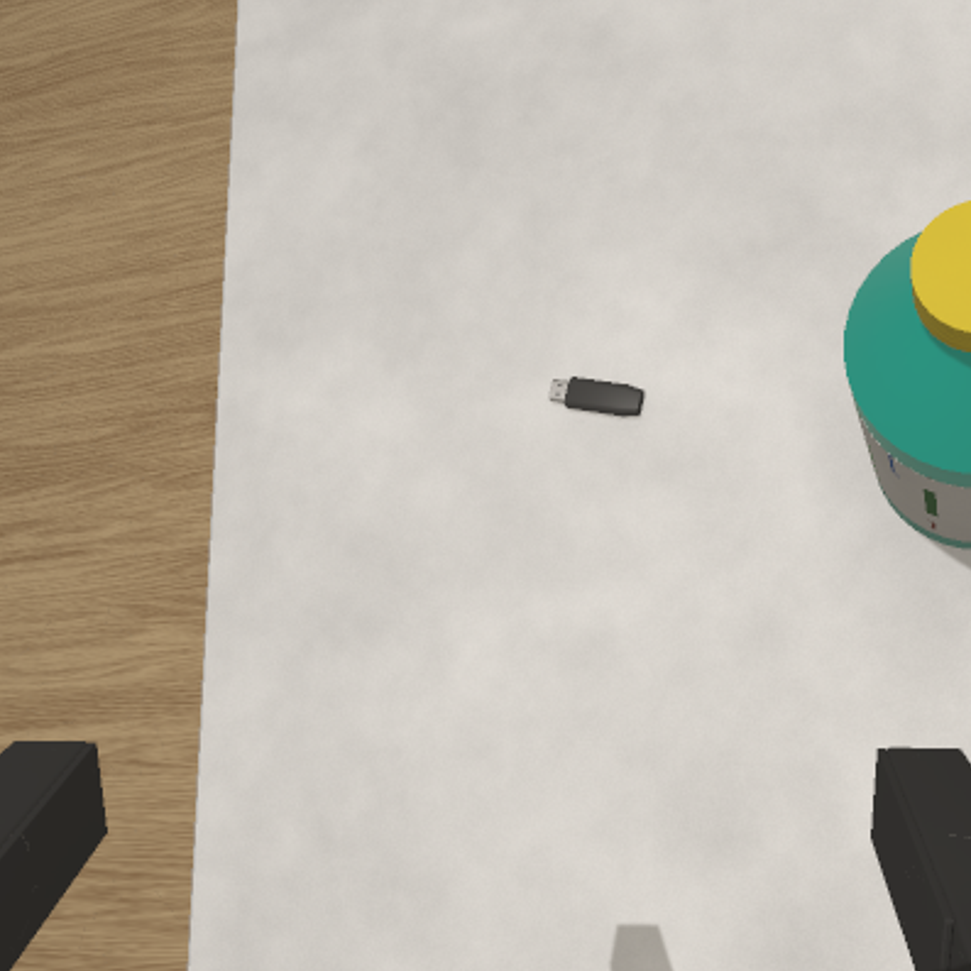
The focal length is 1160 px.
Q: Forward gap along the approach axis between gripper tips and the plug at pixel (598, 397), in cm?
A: 28.1 cm
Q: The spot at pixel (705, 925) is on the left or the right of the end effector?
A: Right
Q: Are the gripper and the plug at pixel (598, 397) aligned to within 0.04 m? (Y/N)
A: Y
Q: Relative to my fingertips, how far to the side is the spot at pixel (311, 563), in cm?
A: Left 10.2 cm
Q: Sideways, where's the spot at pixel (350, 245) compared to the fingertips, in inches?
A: Left 3.7 in
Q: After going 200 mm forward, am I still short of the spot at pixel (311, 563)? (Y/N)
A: Y
